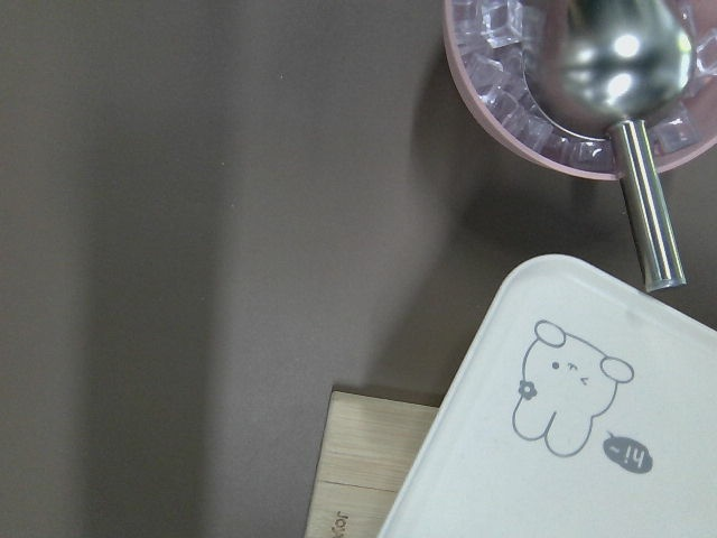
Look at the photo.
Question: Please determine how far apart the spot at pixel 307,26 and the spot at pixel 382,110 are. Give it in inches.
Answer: 3.1

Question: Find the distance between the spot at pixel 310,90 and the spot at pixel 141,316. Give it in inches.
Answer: 8.1

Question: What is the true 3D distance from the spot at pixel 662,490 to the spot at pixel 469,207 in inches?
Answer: 8.6

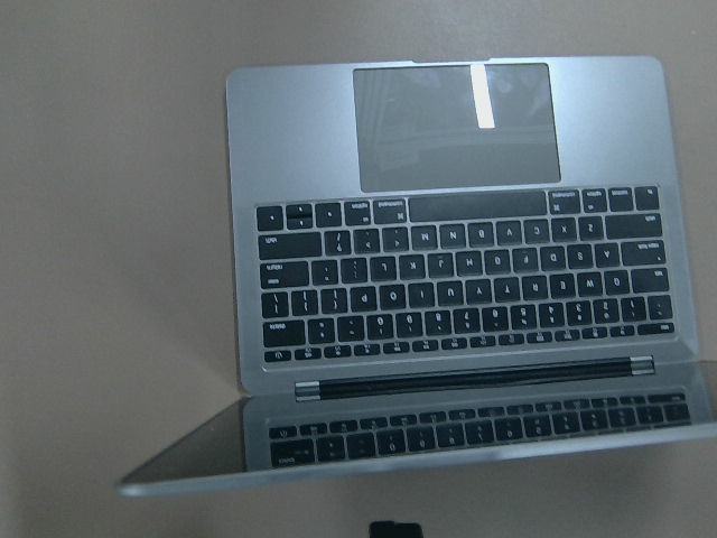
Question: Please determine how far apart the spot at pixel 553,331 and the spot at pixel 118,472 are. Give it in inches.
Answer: 11.5

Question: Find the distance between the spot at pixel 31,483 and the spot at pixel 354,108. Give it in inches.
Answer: 12.4

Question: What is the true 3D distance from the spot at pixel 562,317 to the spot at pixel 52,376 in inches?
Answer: 13.0

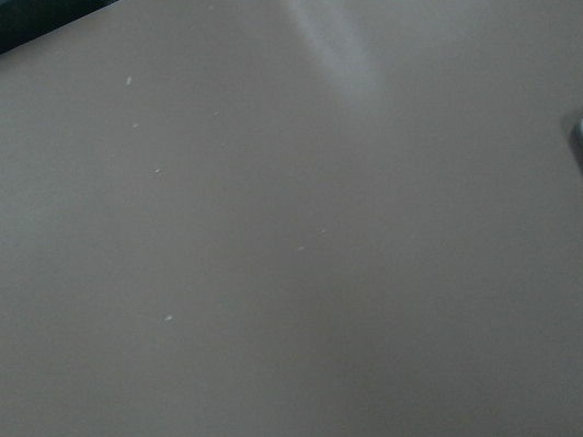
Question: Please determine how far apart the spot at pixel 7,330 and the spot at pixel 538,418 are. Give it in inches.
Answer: 18.3

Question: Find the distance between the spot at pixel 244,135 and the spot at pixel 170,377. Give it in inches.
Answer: 8.7

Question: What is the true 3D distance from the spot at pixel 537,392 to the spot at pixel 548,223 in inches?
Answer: 5.4

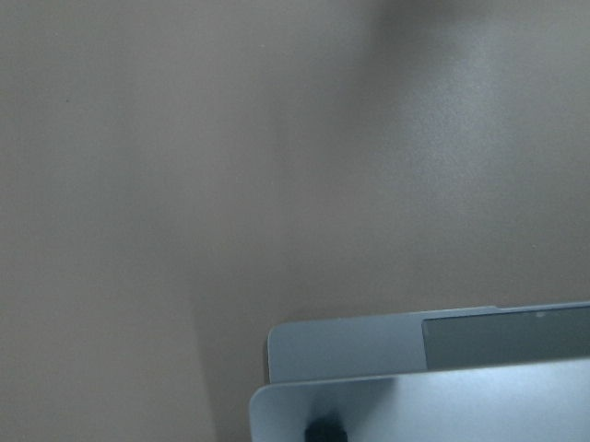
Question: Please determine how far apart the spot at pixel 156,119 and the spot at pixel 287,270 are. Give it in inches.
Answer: 5.1

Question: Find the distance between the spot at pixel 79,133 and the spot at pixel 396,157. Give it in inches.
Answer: 8.0

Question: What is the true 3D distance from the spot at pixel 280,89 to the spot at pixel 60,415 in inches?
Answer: 9.2

